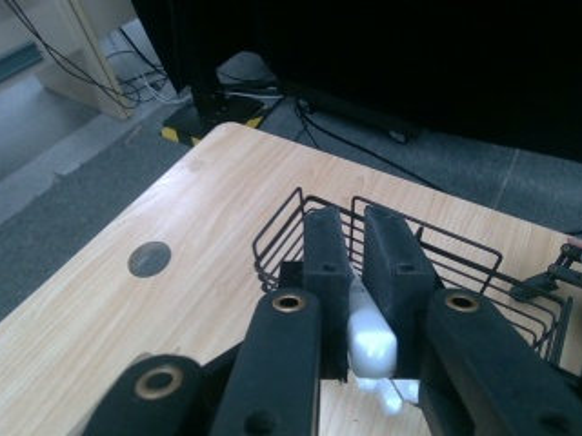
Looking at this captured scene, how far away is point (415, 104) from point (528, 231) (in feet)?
3.12

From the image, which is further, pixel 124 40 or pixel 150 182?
pixel 124 40

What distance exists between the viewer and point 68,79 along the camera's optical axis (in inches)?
66.35

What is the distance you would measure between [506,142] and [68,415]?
4.298 feet

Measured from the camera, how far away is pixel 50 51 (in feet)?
4.34

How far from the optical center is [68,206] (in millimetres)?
1380

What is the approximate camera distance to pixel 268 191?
1.691ft

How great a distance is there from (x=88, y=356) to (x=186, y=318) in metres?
0.10

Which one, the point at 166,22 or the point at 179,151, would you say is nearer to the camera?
the point at 166,22

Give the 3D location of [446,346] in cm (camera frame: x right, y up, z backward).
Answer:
(2.6, -2.1, -6.4)

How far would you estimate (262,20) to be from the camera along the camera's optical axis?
1400mm

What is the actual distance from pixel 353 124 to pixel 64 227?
3.562 feet

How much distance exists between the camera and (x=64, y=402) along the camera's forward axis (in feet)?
1.21

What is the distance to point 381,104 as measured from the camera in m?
1.37

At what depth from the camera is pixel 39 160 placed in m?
1.55

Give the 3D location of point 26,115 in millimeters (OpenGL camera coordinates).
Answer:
(-1143, 445, -1754)

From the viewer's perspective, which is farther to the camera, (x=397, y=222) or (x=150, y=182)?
(x=150, y=182)
